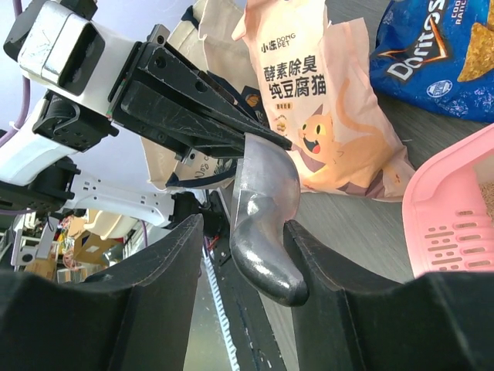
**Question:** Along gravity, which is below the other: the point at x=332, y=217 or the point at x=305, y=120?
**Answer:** The point at x=332, y=217

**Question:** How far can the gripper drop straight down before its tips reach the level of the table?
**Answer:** About 0.334 m

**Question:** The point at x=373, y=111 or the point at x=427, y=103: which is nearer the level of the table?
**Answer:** The point at x=427, y=103

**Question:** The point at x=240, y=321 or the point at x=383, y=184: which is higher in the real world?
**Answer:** The point at x=383, y=184

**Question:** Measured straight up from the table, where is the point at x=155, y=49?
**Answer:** About 0.378 m

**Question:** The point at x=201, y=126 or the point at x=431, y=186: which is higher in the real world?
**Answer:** The point at x=201, y=126

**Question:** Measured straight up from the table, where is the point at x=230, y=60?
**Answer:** About 0.192 m

